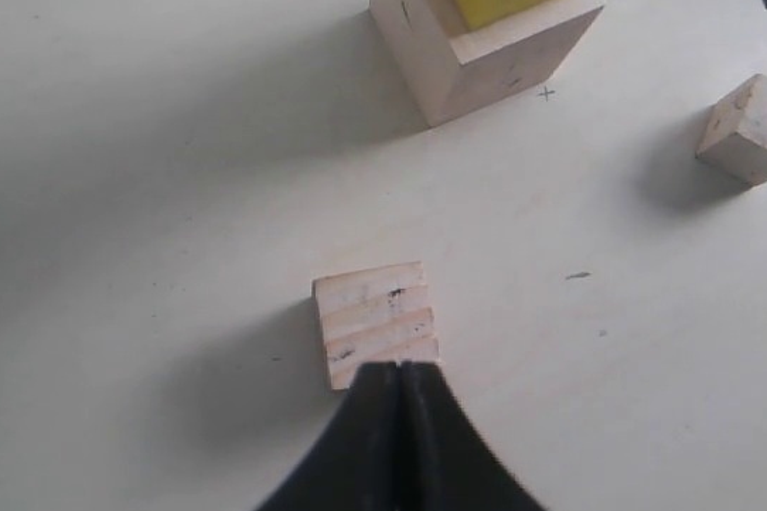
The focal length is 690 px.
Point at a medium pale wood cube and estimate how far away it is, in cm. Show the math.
Pixel: (374, 310)
Edges: (322, 335), (432, 314)
Size in pixels = sqrt((432 - 322)^2 + (335 - 314)^2) = 112 px
Real size: about 4.9 cm
Depth = focal length * real size / size in pixels = 690 * 4.9 / 112 = 30.2 cm
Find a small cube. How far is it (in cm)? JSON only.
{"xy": [760, 129], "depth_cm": 36.3}
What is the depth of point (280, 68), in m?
0.379
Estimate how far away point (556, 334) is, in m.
0.363
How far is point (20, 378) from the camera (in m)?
0.325
